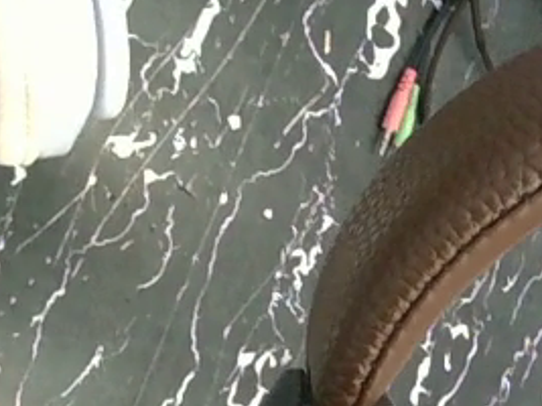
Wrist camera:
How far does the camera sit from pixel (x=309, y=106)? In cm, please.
Looks like 44.1 cm.
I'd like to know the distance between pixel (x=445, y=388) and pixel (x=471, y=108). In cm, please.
That's roughly 43.8 cm.
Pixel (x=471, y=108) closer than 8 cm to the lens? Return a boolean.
False
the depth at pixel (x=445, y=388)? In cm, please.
Roughly 52.6 cm.
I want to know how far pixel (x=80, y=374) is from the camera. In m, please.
I'd say 0.392 m.
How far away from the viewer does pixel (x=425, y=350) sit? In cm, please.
Approximately 51.1 cm.
